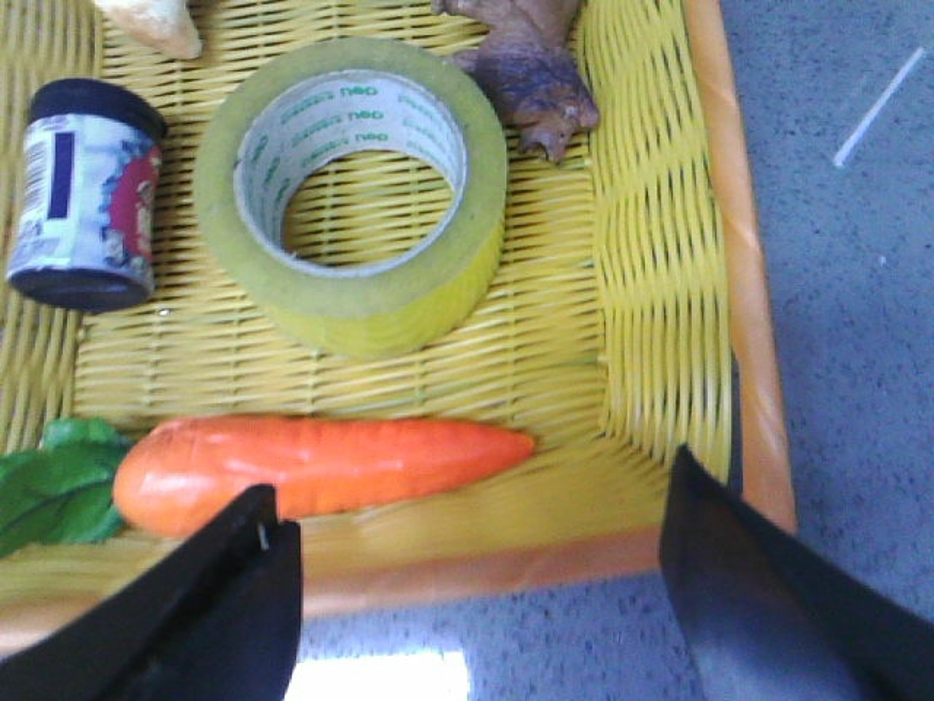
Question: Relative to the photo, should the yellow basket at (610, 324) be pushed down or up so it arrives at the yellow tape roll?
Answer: up

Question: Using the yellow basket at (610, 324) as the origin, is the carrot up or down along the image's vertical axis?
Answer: down

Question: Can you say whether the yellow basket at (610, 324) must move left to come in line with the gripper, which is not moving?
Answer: yes

